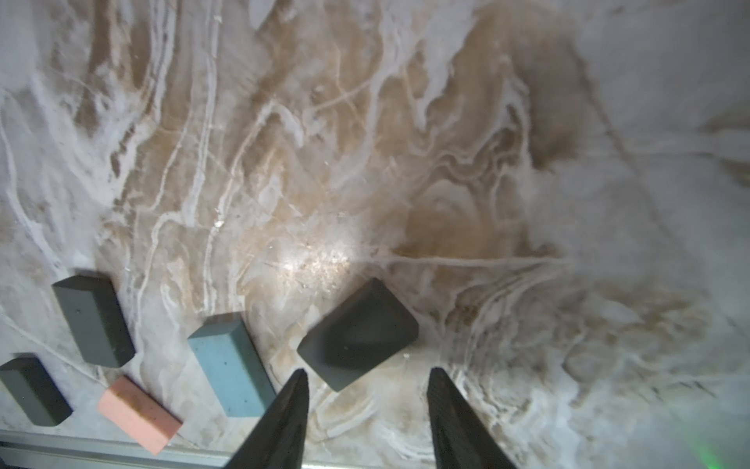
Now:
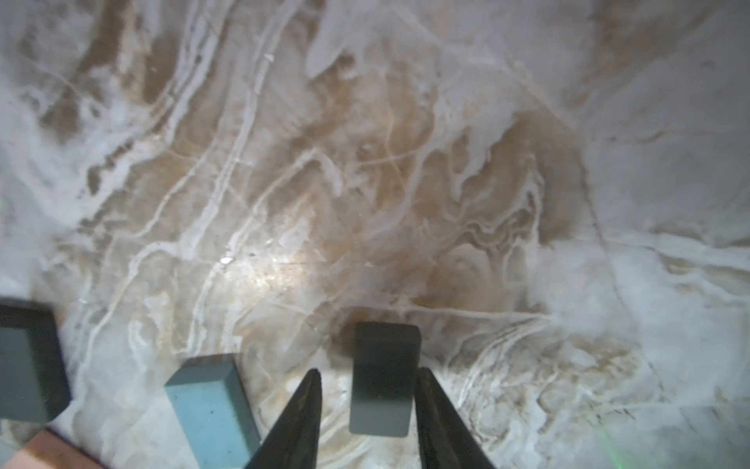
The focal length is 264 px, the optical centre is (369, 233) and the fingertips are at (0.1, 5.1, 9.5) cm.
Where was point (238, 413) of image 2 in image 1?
[247, 366]
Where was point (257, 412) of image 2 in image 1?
[269, 368]
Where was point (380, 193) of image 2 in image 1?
[340, 136]
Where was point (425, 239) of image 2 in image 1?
[395, 180]
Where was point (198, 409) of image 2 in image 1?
[214, 359]
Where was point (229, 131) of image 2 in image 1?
[200, 100]
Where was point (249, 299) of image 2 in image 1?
[243, 259]
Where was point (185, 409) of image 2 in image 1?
[205, 360]
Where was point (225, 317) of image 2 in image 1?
[228, 278]
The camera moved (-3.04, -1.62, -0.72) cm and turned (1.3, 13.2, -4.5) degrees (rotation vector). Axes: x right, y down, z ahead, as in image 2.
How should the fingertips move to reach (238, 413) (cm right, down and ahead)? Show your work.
In image 1: (247, 366)
Lens distortion: small
Without the rotation = (247, 366) rotated by (-1.3, -13.2, 4.5) degrees = (147, 381)
Shift in x = 147 - 238 = -91 px
Pixels from centre = 147 - 369 = -222 px
Depth = (focal length · move right - pixels from centre · move ahead) / shift = (264 · (-3.04) - (-222) · (-0.72)) / (-91) = (-802.56 - 159.84) / (-91) = -962.4 / (-91) = 10.6 cm
Right of the camera ≈ -5.3 cm
Down from the camera ≈ 6.8 cm
From the fingertips = (right, down, depth) - fingertips = (-5.3, 6.8, 10.6) - (0.1, 5.1, 9.5) = (-5.4, 1.7, 1.1) cm
Is that point where the fingertips would close? no
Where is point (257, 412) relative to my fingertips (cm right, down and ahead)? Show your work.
In image 1: (269, 368)
Lens distortion: small
Without the rotation = (269, 368) rotated by (-1.3, -13.2, 4.5) degrees = (177, 382)
Shift in x = 177 - 257 = -80 px
Pixels from centre = 177 - 369 = -192 px
Depth = (focal length · move right - pixels from centre · move ahead) / shift = (264 · (-3.04) - (-192) · (-0.72)) / (-80) = (-802.56 - 138.24) / (-80) = -940.8 / (-80) = 11.8 cm
Right of the camera ≈ -5.0 cm
Down from the camera ≈ 7.5 cm
From the fingertips = (right, down, depth) - fingertips = (-5.0, 7.5, 11.8) - (0.1, 5.1, 9.5) = (-5.1, 2.4, 2.3) cm
Is that point where the fingertips would close? no
